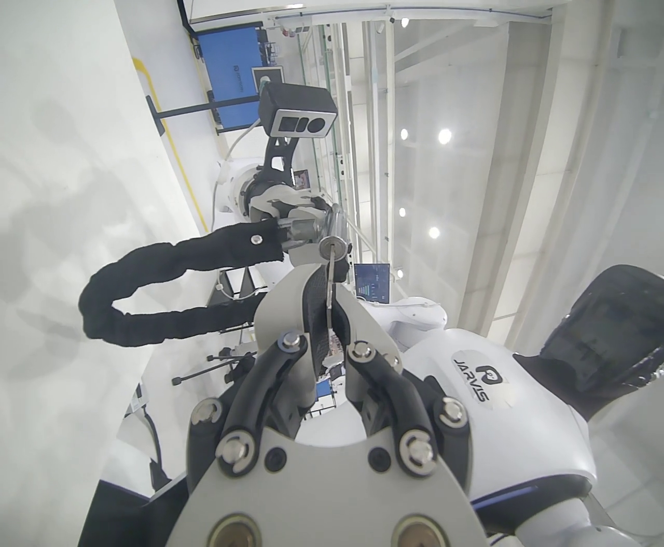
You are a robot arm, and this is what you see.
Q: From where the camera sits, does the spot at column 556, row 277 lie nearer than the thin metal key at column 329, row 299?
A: No.
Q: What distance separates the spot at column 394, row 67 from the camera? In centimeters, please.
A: 434.7 cm.
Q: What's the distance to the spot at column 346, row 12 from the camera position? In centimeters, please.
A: 315.5 cm.
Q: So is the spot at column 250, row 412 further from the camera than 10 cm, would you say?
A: No.
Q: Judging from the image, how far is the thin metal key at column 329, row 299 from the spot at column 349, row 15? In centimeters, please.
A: 488.4 cm.
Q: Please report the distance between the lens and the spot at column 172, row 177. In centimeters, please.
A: 53.8 cm.
